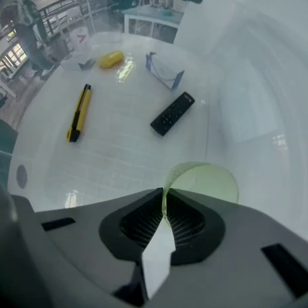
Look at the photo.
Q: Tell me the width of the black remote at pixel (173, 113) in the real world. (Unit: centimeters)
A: 4.6 centimeters
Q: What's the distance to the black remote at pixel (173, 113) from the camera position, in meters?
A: 0.265 meters
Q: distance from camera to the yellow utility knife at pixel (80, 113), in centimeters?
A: 22.0 centimeters
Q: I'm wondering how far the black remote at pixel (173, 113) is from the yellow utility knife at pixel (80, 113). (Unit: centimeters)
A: 25.5 centimeters
